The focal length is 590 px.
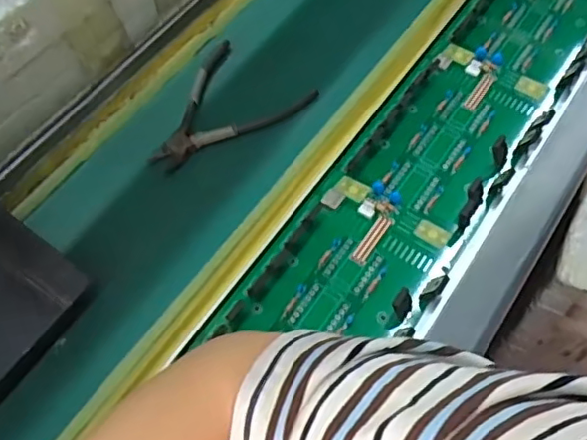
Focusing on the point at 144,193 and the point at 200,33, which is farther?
the point at 200,33

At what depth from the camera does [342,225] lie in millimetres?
461

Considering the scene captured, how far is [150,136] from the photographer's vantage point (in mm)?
554

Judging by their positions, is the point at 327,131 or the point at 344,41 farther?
the point at 344,41

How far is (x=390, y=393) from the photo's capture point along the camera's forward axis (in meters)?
0.234

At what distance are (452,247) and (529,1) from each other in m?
0.287

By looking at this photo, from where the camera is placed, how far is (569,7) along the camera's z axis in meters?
0.562

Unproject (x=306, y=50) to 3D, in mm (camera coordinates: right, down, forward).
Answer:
(13, -161, 559)

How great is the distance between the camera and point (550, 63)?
20.89 inches

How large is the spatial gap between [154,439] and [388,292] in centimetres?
21.6

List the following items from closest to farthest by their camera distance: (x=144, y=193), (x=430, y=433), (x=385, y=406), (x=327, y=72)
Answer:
1. (x=430, y=433)
2. (x=385, y=406)
3. (x=144, y=193)
4. (x=327, y=72)

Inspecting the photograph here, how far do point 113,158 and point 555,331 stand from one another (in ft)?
1.889

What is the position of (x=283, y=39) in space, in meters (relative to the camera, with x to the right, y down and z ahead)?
(-0.010, -0.174, 0.567)

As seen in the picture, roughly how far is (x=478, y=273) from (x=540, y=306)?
13.30 inches

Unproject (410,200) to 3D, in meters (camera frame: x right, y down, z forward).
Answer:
(0.093, -0.015, 0.469)

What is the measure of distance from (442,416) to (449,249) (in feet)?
0.825

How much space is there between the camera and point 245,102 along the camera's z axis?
520mm

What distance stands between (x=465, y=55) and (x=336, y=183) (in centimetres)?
18.2

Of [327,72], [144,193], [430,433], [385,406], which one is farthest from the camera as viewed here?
[327,72]

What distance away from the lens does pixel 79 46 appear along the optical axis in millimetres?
604

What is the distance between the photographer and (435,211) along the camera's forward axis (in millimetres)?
463

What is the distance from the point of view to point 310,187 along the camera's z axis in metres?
0.477

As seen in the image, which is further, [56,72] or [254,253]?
[56,72]
